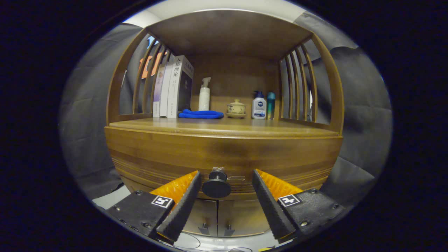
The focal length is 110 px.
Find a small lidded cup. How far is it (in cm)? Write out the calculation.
Position in the image: (236, 107)
Edge pixels: (227, 108), (245, 109)
Span in pixels = √((245 - 227)² + (109 - 108)²) = 18 px
Physical span ≈ 6.9 cm
Distance = focal length × physical span / span in pixels = 110 × 6.9 / 18 = 42.2 cm
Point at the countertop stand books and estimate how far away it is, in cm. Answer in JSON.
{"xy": [173, 87], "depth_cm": 33.8}
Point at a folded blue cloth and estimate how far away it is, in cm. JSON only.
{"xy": [201, 114], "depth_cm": 36.8}
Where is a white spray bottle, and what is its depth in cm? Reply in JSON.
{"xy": [204, 95], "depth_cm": 46.0}
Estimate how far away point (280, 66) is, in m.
0.434
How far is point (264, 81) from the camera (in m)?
0.488
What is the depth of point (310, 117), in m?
0.290
